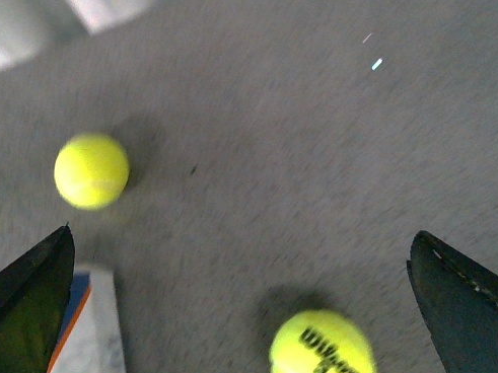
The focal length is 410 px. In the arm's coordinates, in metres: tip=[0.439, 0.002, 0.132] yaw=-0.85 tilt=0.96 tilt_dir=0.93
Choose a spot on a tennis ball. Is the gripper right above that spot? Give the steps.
Tennis ball: at (318, 350)
Going straight down, the gripper lands at: (293, 298)
Offset right in the picture ≈ 0.017 m
Offset up in the picture ≈ -0.034 m
Picture right, in the arm's axes = (cos(yaw), sin(yaw)) = (cos(-0.85), sin(-0.85)) = (0.660, -0.751)
Picture up, in the arm's axes = (-sin(yaw), cos(yaw)) = (0.751, 0.660)
Move = offset right × picture right + offset up × picture up = 0.017 × (0.660, -0.751) + (-0.034) × (0.751, 0.660) = (-0.014, -0.035) m
Target = tip + move = (0.439, 0.002) + (-0.014, -0.035) = (0.425, -0.033) m
Distance to move = √((-0.014)² + (-0.035)²) = 0.038 m
Lined up (within 0.02 m)? 0.038 ≥ 0.02, so no
